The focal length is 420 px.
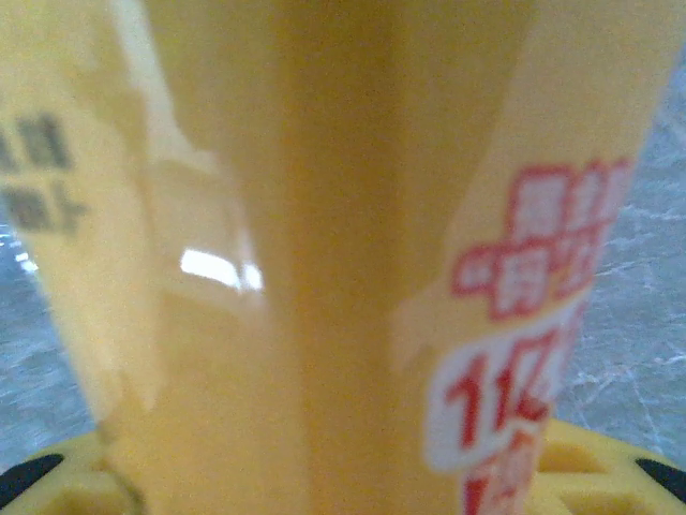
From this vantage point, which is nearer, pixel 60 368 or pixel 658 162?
pixel 658 162

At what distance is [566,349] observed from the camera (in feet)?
0.414

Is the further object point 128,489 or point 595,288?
point 595,288

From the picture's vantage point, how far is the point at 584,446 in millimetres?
66

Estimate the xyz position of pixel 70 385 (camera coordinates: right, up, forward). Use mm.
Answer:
(-99, -47, 148)

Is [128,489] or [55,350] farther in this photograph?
[55,350]

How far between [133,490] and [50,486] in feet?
0.034

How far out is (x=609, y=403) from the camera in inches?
5.07

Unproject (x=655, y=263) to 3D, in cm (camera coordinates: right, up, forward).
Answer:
(9.0, -0.3, 12.1)

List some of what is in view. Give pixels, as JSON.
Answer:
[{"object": "orange-drink bottle", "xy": [322, 258]}]

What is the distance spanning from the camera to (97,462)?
6.2cm

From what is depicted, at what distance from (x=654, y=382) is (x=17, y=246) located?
0.211 metres

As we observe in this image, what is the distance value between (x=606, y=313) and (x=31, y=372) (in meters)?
0.194

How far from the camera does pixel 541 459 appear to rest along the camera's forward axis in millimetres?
67

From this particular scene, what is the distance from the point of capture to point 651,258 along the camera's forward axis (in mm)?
121

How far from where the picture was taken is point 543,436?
7.0cm

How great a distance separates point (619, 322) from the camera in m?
0.125

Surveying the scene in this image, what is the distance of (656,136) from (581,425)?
0.292ft
